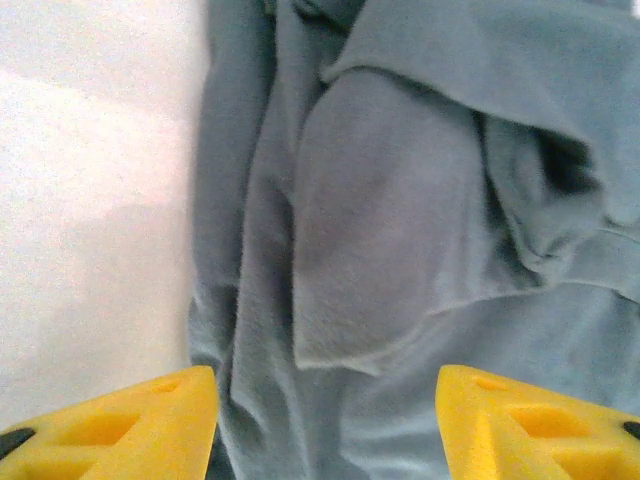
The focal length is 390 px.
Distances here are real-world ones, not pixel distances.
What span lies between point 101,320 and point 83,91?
69 mm

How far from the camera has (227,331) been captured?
0.13 metres

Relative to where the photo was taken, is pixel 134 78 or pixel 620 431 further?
pixel 134 78

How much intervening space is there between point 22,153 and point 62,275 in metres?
0.04

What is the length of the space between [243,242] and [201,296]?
0.071ft

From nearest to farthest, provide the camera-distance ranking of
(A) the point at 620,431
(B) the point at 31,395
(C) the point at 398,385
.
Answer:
(A) the point at 620,431 → (B) the point at 31,395 → (C) the point at 398,385

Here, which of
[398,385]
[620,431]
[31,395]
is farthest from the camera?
[398,385]

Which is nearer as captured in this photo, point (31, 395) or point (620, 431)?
point (620, 431)

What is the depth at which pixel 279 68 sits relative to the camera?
12.5cm

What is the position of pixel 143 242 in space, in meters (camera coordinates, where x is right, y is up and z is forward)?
(-0.055, -0.001, 0.123)

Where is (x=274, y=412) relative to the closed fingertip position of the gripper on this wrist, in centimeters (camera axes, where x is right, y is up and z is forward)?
(-1.6, -2.0, 3.1)

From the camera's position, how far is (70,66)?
0.11 meters

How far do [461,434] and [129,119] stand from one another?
0.12 meters

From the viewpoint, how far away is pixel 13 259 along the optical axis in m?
0.11

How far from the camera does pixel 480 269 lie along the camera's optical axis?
13.8 cm

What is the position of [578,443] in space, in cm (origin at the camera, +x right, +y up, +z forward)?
(3.9, -3.1, 5.9)

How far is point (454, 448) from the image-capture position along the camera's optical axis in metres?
0.08

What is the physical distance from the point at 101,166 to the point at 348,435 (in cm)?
12.0

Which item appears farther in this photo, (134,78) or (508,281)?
(508,281)

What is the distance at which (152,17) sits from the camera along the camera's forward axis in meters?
0.12

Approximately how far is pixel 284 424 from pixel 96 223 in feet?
0.28

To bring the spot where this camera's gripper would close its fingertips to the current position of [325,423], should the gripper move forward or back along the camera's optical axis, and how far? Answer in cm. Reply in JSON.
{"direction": "forward", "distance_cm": 4.0}

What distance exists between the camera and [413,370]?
143mm

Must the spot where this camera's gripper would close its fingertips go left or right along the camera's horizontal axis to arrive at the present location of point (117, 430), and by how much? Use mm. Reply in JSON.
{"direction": "left", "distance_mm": 40}

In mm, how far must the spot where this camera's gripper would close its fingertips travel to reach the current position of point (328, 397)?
44

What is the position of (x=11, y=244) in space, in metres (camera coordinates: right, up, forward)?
(-0.086, -0.001, 0.109)

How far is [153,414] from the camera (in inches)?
2.71
